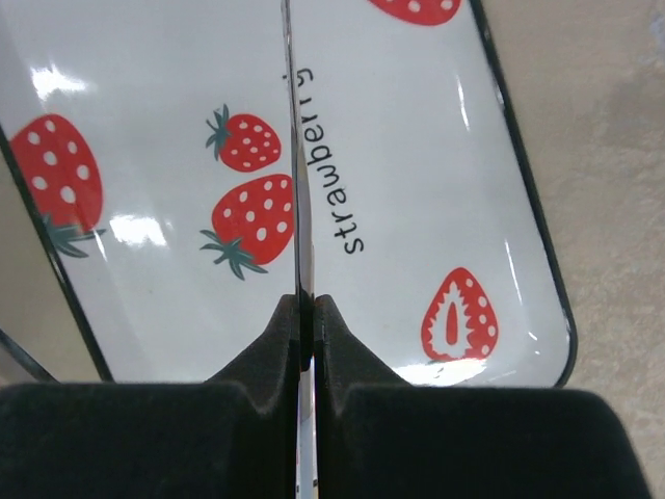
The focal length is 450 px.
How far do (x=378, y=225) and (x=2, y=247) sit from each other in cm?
22.2

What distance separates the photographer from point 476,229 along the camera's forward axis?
0.264 meters

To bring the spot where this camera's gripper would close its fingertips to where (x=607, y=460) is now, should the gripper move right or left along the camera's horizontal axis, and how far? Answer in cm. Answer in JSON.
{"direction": "right", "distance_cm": 2.7}

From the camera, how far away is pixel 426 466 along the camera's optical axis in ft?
0.101

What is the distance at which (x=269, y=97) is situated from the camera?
24.9cm

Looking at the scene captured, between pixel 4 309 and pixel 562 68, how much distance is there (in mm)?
356

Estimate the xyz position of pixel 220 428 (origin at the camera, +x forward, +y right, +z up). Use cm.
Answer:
(3.2, -0.8, -1.3)

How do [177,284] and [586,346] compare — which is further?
[586,346]

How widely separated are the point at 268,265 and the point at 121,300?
90 millimetres

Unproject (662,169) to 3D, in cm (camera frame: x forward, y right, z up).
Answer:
(26.8, 19.3, 4.6)

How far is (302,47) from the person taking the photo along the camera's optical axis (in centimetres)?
24.7

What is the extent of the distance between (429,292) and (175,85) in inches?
7.35

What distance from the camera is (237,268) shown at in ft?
0.854

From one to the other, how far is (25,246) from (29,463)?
277 mm

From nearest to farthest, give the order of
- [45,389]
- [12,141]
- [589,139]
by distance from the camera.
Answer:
[45,389] → [12,141] → [589,139]

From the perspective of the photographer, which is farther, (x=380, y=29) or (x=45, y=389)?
(x=380, y=29)

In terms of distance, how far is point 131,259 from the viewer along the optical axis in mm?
256

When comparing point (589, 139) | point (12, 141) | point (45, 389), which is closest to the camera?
point (45, 389)

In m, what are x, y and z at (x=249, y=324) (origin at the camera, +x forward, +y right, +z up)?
(0.265, -0.049, -0.045)

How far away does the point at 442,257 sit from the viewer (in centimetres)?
26.5

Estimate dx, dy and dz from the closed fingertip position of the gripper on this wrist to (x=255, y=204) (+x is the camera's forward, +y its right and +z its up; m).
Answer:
(0.107, -0.036, 0.044)

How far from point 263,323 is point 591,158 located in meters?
0.214

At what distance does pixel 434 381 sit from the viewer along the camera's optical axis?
274mm

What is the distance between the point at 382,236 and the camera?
262 millimetres

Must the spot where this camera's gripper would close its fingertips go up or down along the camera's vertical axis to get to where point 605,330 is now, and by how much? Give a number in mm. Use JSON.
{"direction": "down", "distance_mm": 31}

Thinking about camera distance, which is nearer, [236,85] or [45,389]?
[45,389]

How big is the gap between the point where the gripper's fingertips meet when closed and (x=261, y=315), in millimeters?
122
